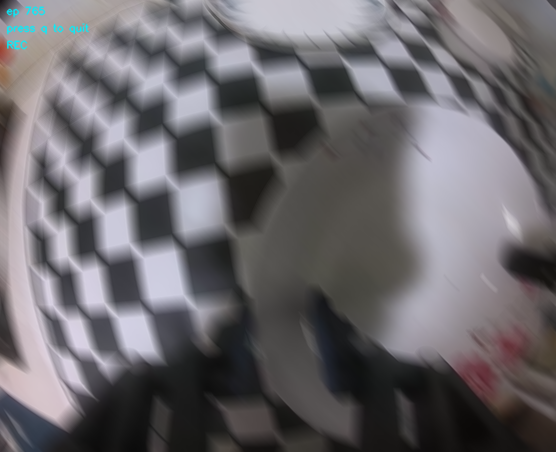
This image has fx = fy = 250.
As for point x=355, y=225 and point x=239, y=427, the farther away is point x=239, y=427.
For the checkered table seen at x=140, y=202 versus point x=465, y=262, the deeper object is the checkered table seen at x=140, y=202.
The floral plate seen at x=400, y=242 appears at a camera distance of 147 mm.
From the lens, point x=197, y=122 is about 194 mm away.
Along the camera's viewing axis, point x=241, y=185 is 187 mm out.
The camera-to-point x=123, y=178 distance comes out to 192 mm.
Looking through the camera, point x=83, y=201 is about 192 mm away.
